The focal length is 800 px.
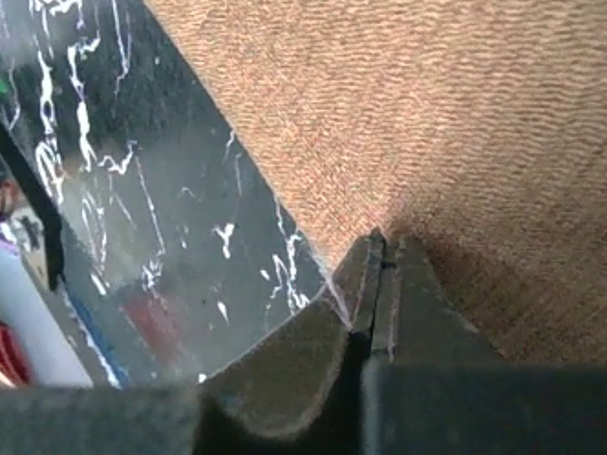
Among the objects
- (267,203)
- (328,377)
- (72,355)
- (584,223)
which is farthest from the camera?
(72,355)

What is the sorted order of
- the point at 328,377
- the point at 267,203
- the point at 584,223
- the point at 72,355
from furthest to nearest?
the point at 72,355, the point at 267,203, the point at 584,223, the point at 328,377

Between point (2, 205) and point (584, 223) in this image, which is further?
point (2, 205)

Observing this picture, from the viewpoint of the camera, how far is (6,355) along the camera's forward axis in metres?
0.680

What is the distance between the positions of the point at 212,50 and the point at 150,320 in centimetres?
18.2

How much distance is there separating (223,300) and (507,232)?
0.488ft

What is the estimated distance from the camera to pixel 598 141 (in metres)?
0.105

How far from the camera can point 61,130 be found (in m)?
0.344

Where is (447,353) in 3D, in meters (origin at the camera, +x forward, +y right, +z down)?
(0.089, 0.016, 0.014)

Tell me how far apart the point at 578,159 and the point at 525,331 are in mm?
38

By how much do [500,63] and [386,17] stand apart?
2.5cm

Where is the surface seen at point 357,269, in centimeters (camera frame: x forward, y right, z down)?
(12.5, 0.9, 0.6)

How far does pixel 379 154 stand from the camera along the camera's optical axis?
149 millimetres

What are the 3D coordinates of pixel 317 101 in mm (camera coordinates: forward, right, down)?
(159, 3, -25)

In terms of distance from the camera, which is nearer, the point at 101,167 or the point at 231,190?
the point at 231,190

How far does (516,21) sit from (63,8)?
0.212m

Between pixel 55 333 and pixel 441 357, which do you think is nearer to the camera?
pixel 441 357

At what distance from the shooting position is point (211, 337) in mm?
287

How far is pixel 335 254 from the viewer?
17.7 centimetres

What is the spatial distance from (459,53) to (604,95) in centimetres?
2.7

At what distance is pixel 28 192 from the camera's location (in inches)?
17.02

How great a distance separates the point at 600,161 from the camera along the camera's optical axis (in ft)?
0.348

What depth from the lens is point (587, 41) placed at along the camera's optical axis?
0.100 metres
